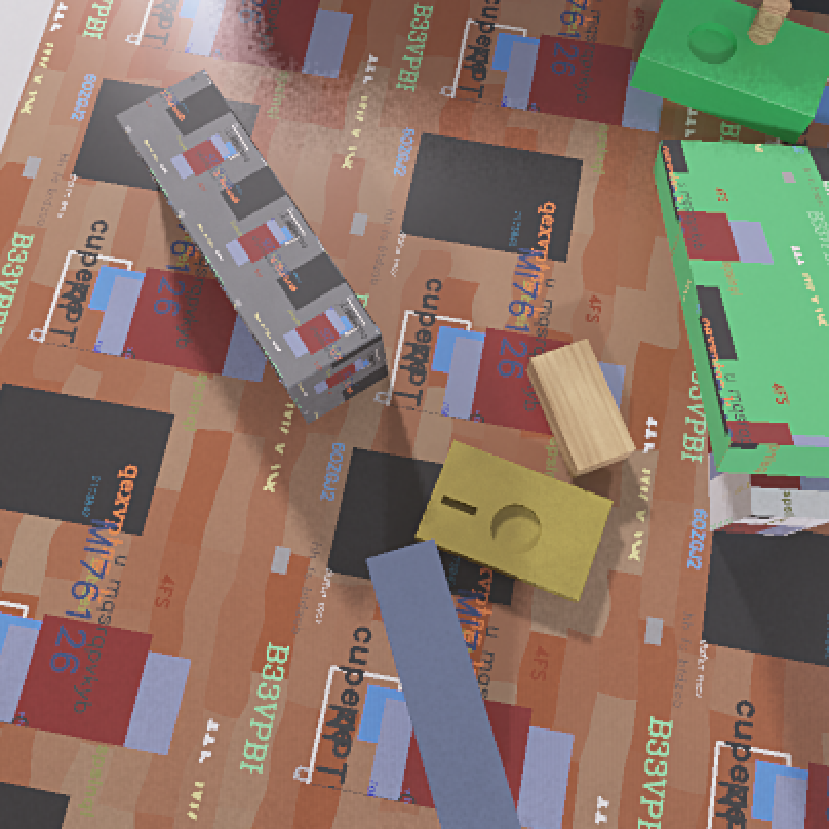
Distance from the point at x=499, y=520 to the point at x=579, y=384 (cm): 8.7
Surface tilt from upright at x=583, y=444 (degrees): 90
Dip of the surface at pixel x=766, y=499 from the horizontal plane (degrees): 0
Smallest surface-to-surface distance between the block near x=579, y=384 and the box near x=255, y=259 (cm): 8.0
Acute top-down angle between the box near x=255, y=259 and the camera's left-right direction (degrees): 57
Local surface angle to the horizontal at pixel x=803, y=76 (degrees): 0
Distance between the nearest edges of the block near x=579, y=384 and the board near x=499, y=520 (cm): 0.7
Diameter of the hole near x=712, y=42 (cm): 3.0
